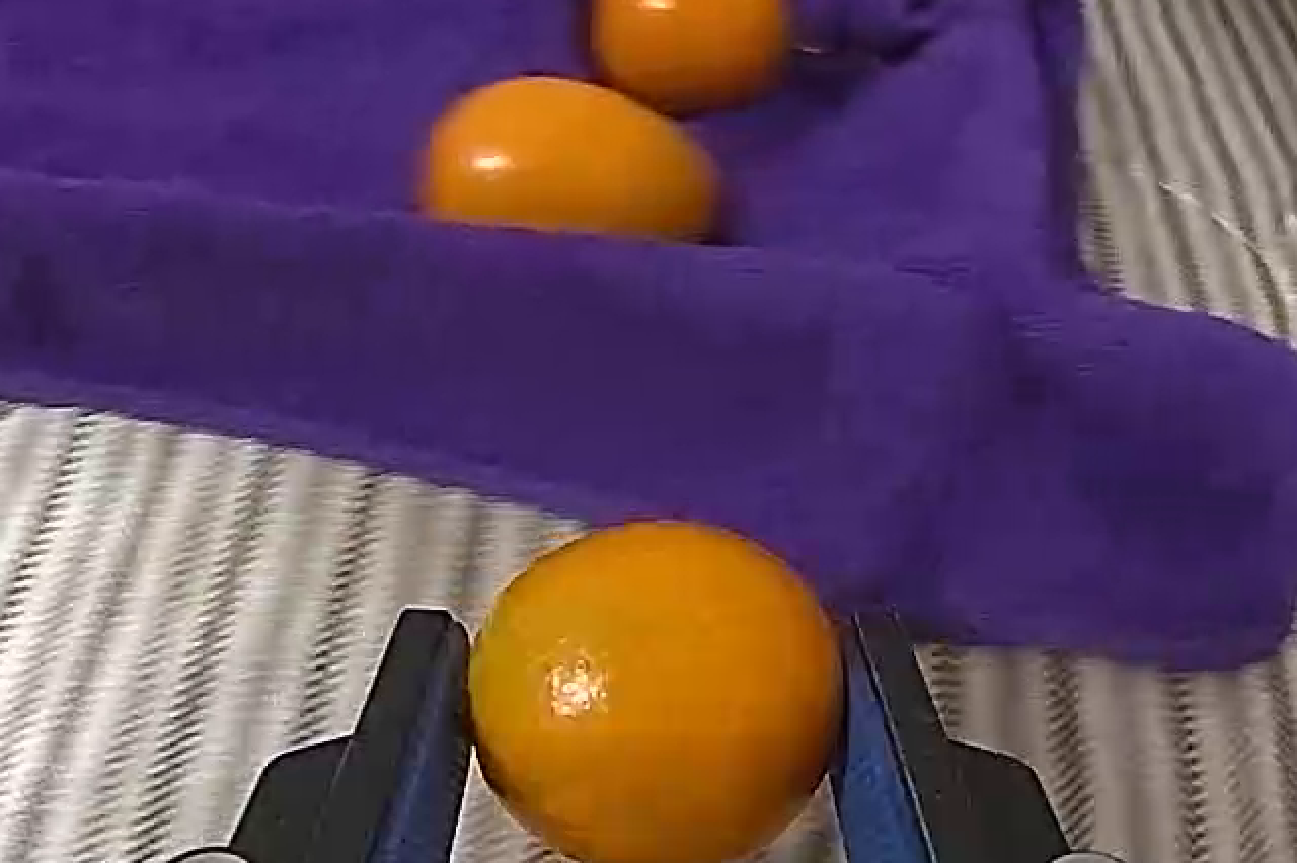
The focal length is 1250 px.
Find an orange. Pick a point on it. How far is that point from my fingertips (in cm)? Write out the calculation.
Where the fingertips would meet: pixel (657, 673), depth ≈ 12.9 cm
Orange: pixel (651, 683), depth ≈ 10.1 cm
Forward = object depth - fingertip depth = 10.1 - 12.9 = -2.8 cm
Right of the fingertips ≈ -0.1 cm
Down from the fingertips ≈ -0.7 cm
Straight-line distance = √(forward² + right² + down²) = √((-2.8)² + (-0.1)² + (-0.7)²) = 2.9 cm
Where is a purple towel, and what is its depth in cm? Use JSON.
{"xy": [90, 126], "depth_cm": 21.5}
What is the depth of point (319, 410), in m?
0.168
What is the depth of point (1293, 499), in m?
0.152
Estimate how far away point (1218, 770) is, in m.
0.142
